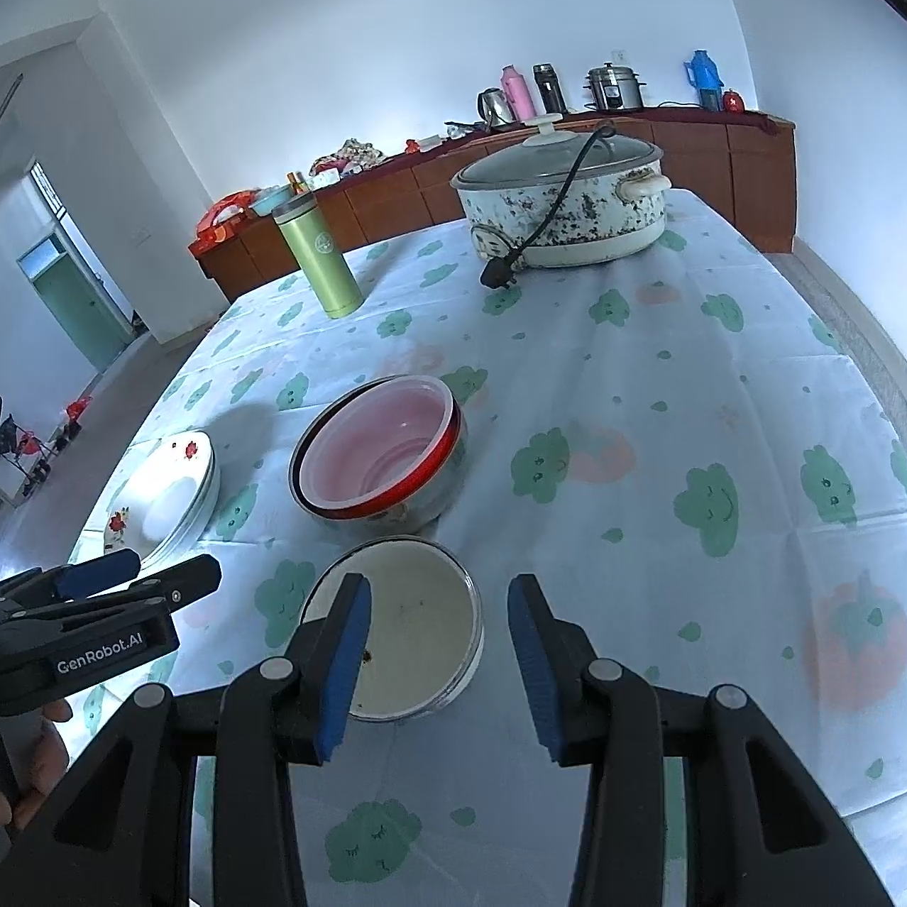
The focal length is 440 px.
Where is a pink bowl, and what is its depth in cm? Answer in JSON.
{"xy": [394, 428], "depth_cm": 33.9}
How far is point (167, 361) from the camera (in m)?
3.509
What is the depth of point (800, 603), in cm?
17.8
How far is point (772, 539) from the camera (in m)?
0.208
